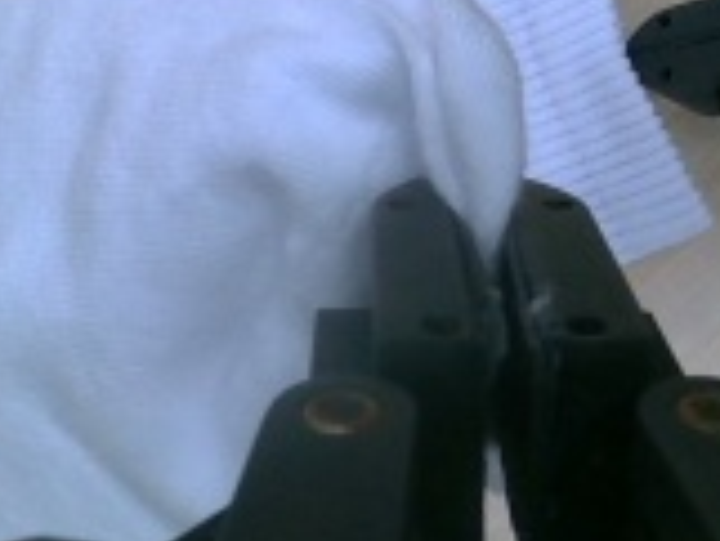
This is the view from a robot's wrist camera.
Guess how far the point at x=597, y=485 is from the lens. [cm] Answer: 8.0 centimetres
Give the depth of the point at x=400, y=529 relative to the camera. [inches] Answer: 2.4 inches
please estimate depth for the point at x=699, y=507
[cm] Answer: 6.2 centimetres
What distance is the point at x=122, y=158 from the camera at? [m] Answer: 0.128 metres
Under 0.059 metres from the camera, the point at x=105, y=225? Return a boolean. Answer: false
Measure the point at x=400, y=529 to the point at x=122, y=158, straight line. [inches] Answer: 3.2 inches
